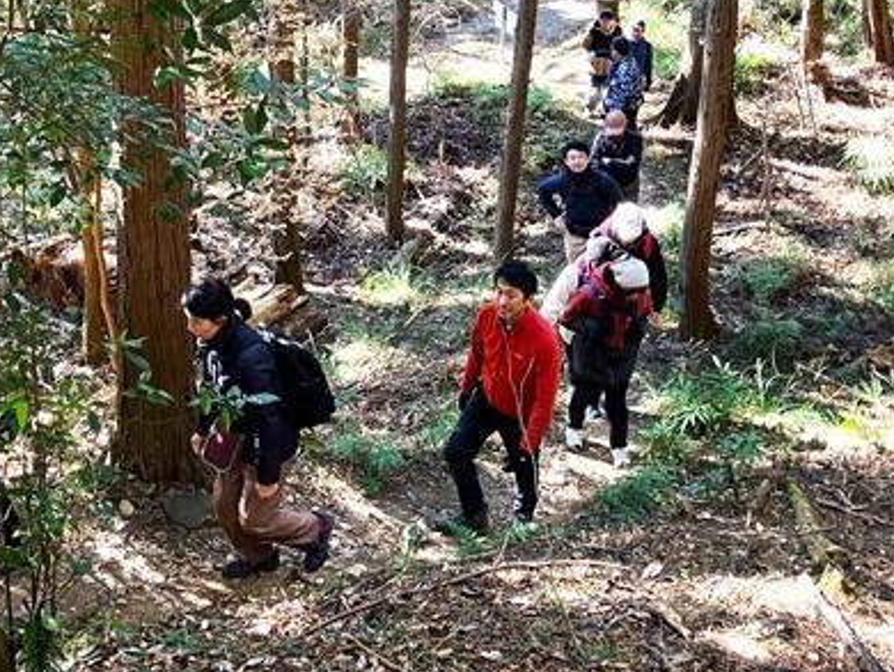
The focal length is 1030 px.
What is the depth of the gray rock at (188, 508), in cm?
682.4
